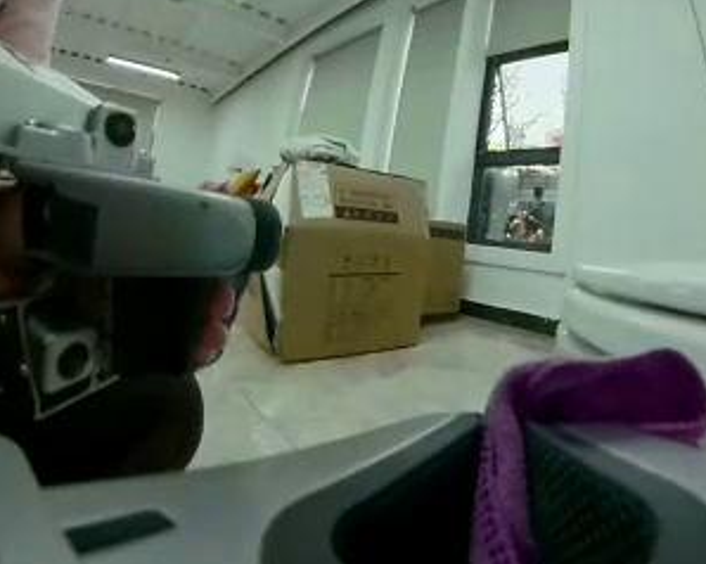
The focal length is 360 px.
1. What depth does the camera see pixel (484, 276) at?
Pixel (484, 276) appears at a camera distance of 201.5 centimeters.
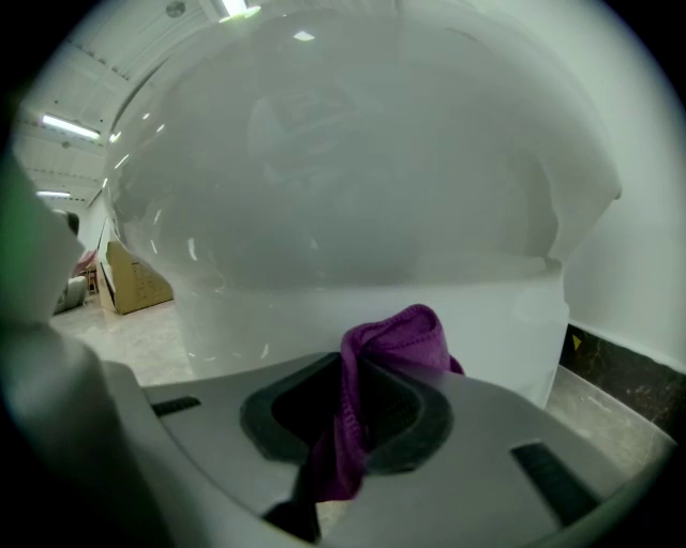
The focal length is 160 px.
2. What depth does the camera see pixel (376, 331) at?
Pixel (376, 331) appears at a camera distance of 10.5 centimeters.
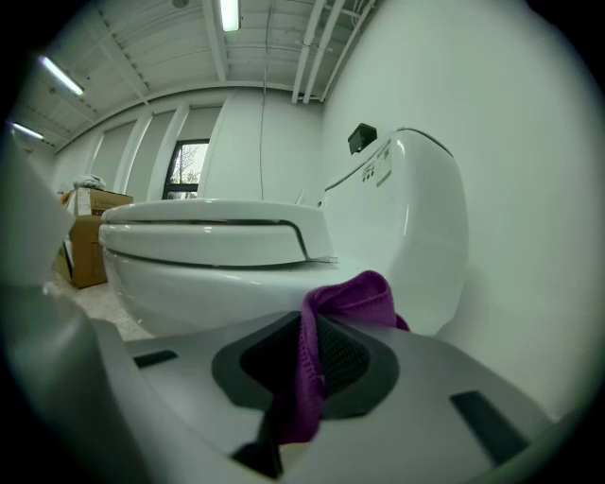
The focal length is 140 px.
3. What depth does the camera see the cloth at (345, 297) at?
The cloth at (345, 297) appears at a camera distance of 10.6 centimeters.
